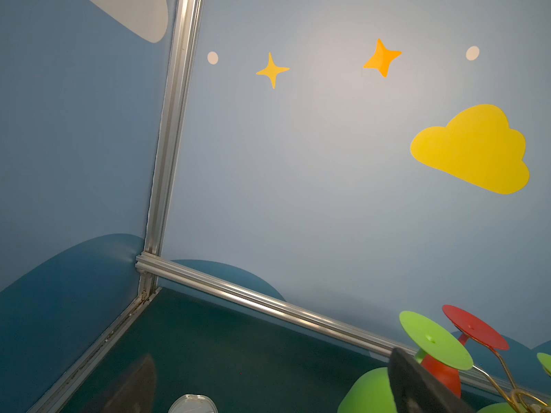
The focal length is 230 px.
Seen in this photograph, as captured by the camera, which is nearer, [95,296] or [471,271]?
[95,296]

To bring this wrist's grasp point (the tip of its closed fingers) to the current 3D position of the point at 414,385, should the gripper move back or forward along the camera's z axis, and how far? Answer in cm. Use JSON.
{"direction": "back", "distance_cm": 1.8}

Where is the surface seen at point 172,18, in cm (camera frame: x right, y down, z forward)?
(-18.2, -30.5, 43.6)

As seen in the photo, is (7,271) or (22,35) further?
(7,271)

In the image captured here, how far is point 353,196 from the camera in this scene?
1.695ft

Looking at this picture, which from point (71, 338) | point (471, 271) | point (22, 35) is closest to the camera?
point (22, 35)

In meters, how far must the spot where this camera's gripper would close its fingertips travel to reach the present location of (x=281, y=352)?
0.502

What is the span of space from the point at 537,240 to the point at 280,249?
565 mm

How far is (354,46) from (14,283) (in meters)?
0.612

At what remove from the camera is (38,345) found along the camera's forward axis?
1.037 feet

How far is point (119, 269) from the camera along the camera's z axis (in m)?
0.477

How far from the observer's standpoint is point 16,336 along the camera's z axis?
28.5cm

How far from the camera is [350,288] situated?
57.7 cm

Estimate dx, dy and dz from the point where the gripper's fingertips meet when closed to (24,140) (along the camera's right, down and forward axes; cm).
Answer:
(-26.9, -12.6, 16.4)

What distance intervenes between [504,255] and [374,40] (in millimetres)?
517

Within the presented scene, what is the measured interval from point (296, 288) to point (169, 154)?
0.421 m

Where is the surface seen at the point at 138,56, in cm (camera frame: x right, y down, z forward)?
(-22.0, -22.0, 38.8)

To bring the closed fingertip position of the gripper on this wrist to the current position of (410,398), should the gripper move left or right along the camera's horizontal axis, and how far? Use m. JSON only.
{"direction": "right", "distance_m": 0.049}

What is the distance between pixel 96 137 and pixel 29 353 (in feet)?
1.000

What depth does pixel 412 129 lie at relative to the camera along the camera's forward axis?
0.479m

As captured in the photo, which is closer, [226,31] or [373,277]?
[226,31]

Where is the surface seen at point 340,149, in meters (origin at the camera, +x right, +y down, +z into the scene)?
(0.132, -0.106, 0.494)

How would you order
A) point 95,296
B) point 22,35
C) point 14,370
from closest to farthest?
point 22,35 → point 14,370 → point 95,296

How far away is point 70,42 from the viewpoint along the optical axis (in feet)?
0.910

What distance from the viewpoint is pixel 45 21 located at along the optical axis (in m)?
0.249

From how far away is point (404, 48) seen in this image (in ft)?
1.466

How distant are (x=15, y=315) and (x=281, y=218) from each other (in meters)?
0.448
